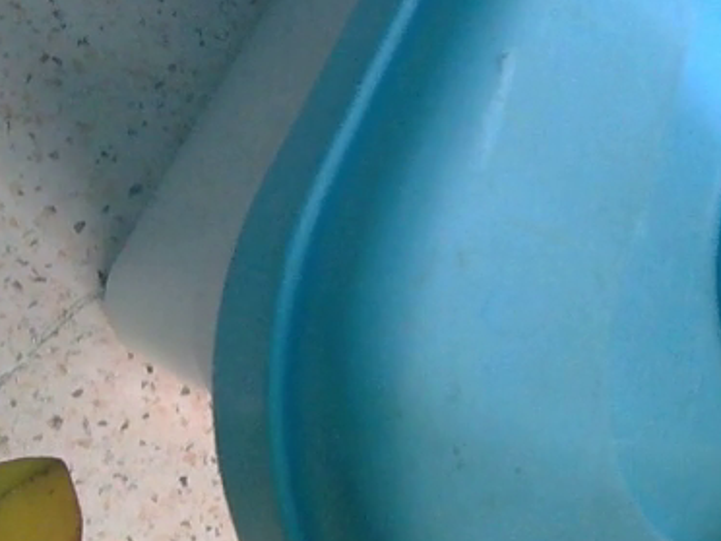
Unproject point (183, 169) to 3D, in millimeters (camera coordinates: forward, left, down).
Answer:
(222, 51, -30)

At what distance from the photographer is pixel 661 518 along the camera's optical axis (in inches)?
3.26

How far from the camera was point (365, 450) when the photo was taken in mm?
65

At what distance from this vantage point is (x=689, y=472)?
3.32 inches

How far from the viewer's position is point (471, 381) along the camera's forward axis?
0.225 feet

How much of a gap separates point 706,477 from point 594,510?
0.062ft

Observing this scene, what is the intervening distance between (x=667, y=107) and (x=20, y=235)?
17.7cm

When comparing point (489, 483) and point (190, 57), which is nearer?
point (489, 483)

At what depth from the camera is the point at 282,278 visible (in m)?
0.068

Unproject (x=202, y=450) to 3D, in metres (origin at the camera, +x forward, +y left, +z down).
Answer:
(0.235, 0.047, 0.054)

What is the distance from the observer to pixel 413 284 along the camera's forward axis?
6.6 cm

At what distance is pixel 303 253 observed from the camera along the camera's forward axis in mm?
69

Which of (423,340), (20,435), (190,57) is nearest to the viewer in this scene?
(423,340)

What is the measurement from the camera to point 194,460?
0.234 meters

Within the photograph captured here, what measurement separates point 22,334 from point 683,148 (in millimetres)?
180

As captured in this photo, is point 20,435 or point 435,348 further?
point 20,435

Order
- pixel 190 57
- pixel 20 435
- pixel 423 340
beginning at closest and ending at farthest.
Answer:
1. pixel 423 340
2. pixel 20 435
3. pixel 190 57

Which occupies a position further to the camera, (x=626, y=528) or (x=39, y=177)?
(x=39, y=177)

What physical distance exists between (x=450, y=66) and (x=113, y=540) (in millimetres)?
192

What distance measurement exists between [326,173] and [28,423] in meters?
0.171

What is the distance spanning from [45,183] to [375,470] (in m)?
0.176

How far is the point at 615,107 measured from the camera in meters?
0.081

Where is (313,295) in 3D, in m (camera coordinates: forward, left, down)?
(0.067, 0.004, 0.002)
